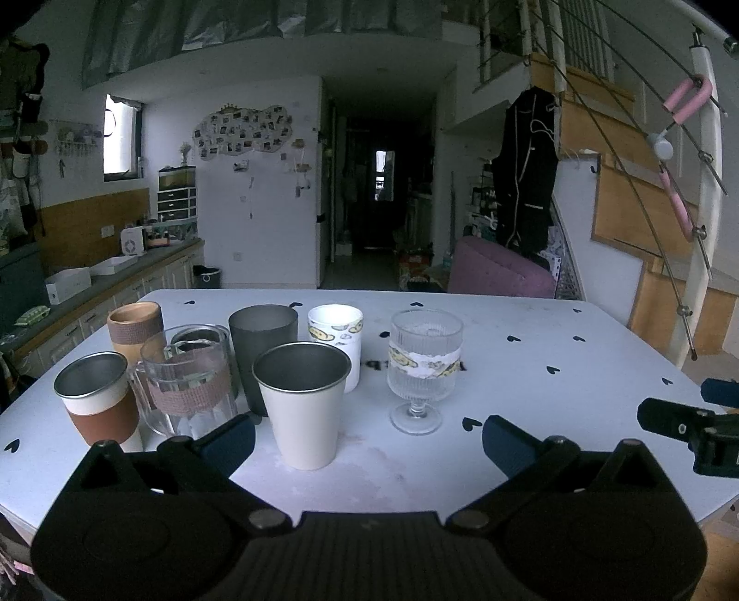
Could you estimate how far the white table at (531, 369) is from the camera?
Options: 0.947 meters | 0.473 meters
0.473 meters
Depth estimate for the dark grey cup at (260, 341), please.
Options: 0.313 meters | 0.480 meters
0.313 meters
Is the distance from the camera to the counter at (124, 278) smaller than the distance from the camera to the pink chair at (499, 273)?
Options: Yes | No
No
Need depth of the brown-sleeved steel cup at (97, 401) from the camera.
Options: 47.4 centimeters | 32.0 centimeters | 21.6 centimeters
21.6 centimeters
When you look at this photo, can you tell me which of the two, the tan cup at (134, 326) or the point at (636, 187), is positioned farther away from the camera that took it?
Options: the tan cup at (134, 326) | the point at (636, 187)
the point at (636, 187)
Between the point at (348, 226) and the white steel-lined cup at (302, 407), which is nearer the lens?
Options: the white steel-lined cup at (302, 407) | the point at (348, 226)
the white steel-lined cup at (302, 407)
